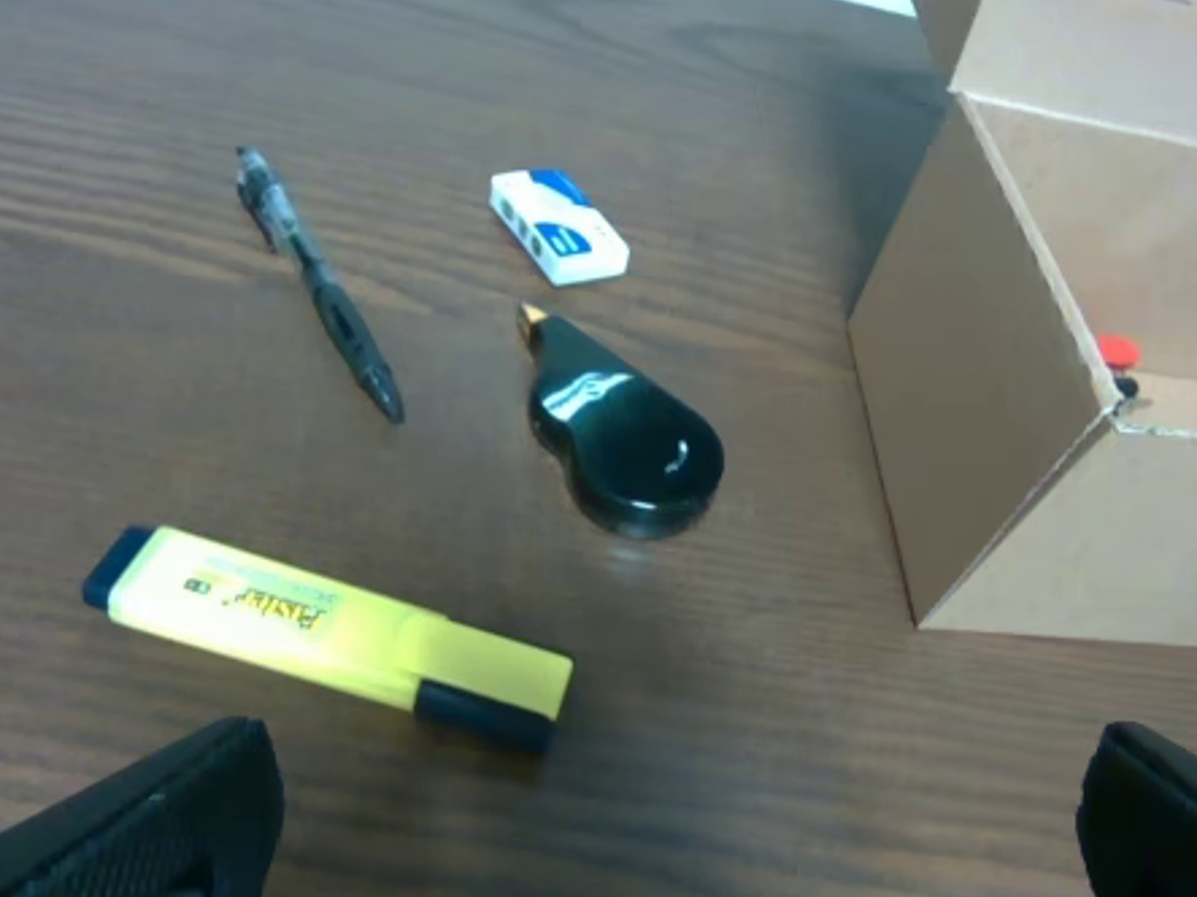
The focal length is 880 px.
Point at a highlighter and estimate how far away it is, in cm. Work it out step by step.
Location: (176, 584)
Edges: (103, 561), (558, 708)
Apparent span = √((558 - 103)² + (708 - 561)²) = 478 px
Real span ≈ 11.4 cm
Depth = focal length · real span / apparent span = 880 · 11.4 / 478 = 21.0 cm
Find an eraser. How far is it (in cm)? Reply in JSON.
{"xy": [563, 231], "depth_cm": 31.7}
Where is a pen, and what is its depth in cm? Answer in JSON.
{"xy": [263, 193], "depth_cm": 30.7}
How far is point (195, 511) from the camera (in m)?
0.234
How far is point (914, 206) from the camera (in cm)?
29.5
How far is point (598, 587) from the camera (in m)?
0.247
